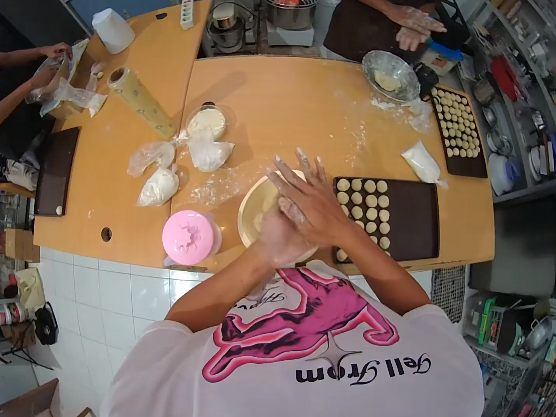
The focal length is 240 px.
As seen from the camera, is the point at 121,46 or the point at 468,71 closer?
the point at 121,46

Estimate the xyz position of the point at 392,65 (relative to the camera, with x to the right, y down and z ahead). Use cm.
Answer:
(43.0, -51.9, 68.6)

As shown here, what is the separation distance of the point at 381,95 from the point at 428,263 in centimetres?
57.5

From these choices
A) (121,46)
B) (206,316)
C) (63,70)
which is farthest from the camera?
(121,46)

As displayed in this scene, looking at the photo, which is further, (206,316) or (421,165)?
(421,165)

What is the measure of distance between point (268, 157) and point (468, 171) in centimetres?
73.0

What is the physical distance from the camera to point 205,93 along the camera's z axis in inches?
27.60

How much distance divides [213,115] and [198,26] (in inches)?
20.34

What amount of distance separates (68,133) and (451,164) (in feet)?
4.81

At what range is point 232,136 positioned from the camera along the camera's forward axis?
68.1cm

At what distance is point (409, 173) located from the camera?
0.65 metres

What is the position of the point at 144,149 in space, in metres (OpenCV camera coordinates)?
(-0.410, -0.184, 0.641)

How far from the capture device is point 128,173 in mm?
623

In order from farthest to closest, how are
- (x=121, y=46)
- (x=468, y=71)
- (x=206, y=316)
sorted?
(x=468, y=71) → (x=121, y=46) → (x=206, y=316)

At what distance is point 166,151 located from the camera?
2.082ft

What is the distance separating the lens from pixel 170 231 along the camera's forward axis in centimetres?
47.2

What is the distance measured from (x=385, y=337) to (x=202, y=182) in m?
0.59

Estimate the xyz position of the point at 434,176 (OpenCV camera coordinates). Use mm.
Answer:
(501, -99, 637)

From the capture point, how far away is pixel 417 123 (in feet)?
2.26

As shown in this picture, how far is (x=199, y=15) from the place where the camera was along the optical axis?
0.76 metres

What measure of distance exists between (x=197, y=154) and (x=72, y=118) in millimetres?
696

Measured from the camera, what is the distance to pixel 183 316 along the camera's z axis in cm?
34.0

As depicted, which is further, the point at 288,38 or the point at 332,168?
the point at 288,38
